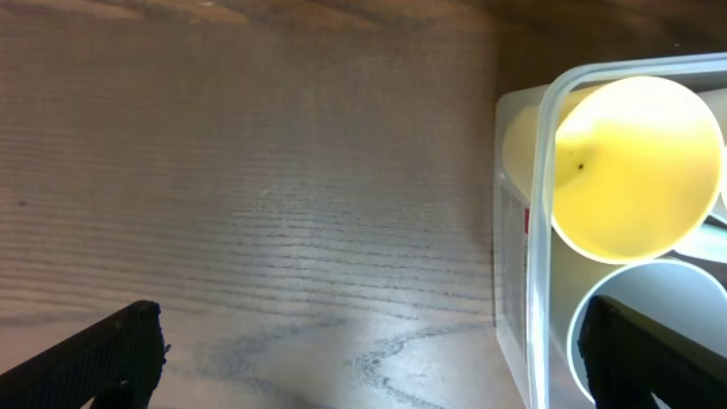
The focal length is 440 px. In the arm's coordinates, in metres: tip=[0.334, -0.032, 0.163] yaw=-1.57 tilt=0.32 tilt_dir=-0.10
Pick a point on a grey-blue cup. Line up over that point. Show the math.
Grey-blue cup: at (678, 295)
Going straight down, the gripper lands at: (352, 181)
Error right in the picture ≈ 0.160 m
Error up in the picture ≈ -0.046 m
Picture right, in the arm's axes = (cos(yaw), sin(yaw)) = (cos(-1.57), sin(-1.57)) = (0.001, -1.000)
Picture up, in the arm's axes = (-sin(yaw), cos(yaw)) = (1.000, 0.001)
Move = error right × picture right + error up × picture up = 0.160 × (0.001, -1.000) + (-0.046) × (1.000, 0.001) = (-0.046, -0.160) m
Target = tip + move = (0.334, -0.032) + (-0.046, -0.160) = (0.288, -0.192) m
Length of the move = √((-0.046)² + (-0.160)²) = 0.166 m
Lined up already (within 0.02 m)? 0.166 ≥ 0.02, so no
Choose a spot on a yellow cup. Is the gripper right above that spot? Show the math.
Yellow cup: at (638, 165)
Going straight down, the gripper lands at: (352, 181)
Error right in the picture ≈ 0.139 m
Error up in the picture ≈ 0.018 m
Picture right, in the arm's axes = (cos(yaw), sin(yaw)) = (cos(-1.57), sin(-1.57)) = (0.001, -1.000)
Picture up, in the arm's axes = (-sin(yaw), cos(yaw)) = (1.000, 0.001)
Move = error right × picture right + error up × picture up = 0.139 × (0.001, -1.000) + 0.018 × (1.000, 0.001) = (0.018, -0.139) m
Target = tip + move = (0.334, -0.032) + (0.018, -0.139) = (0.352, -0.171) m
Length of the move = √(0.018² + (-0.139)²) = 0.140 m
Lined up (within 0.02 m)? 0.140 ≥ 0.02, so no
